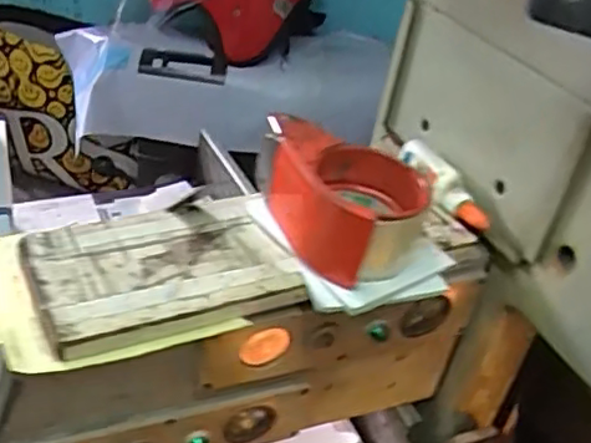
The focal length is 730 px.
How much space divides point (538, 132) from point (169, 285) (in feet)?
0.931

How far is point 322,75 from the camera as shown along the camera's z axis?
1.173 meters

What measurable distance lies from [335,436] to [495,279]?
231 millimetres

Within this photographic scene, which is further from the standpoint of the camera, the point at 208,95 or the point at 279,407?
the point at 208,95

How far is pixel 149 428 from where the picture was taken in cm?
52.6

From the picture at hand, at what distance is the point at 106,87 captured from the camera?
3.698ft

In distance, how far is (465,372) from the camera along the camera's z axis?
0.653 meters

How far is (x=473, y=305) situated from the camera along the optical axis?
0.615 m

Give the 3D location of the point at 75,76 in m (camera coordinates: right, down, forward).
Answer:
(-0.380, -0.251, 1.234)

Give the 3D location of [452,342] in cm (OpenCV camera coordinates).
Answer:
(13.0, 10.2, 63.6)

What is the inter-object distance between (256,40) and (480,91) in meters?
0.547

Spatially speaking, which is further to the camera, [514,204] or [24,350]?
[514,204]

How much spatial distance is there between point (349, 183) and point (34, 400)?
26.3cm

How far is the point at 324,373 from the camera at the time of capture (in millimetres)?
587

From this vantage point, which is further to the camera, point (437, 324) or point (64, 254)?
point (437, 324)

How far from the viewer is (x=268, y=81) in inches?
44.60

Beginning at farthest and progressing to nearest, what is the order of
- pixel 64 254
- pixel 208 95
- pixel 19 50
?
pixel 19 50 → pixel 208 95 → pixel 64 254

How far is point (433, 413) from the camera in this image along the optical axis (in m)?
0.676

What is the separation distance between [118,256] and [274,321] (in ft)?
0.386

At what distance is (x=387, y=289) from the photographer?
500 millimetres

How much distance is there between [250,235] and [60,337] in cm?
16.2

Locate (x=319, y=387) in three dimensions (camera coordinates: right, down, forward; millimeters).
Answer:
(18, 133, 595)

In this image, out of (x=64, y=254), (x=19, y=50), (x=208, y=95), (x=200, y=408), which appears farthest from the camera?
(x=19, y=50)
